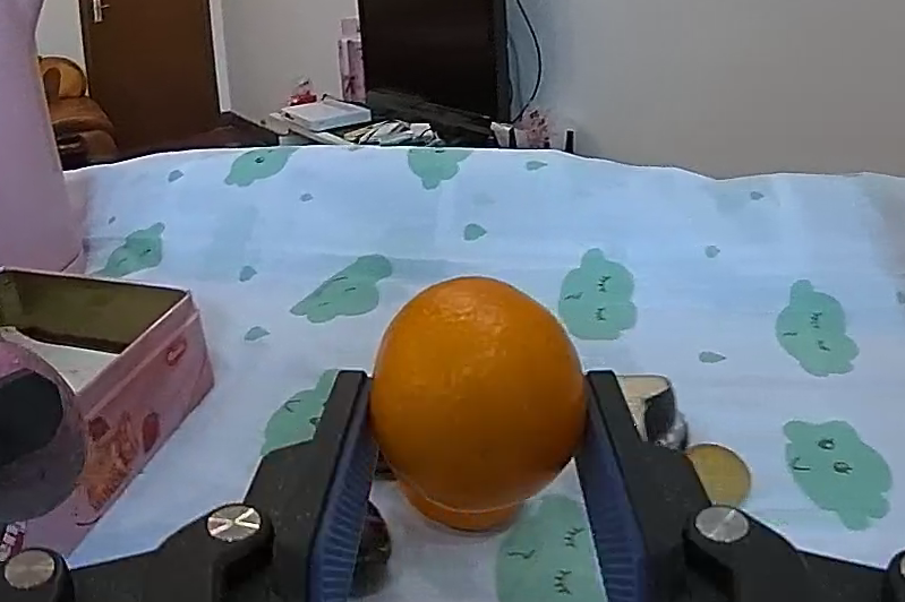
Operator: Ignoring the half of the frame that the radish seen at (31, 487) is in, which half remains to look at, left or right?
Robot: Right
Operator: Counting the orange seen at (477, 400) and the radish seen at (31, 487), how many lie further right in the image than the radish seen at (31, 487): one or none?
Robot: One
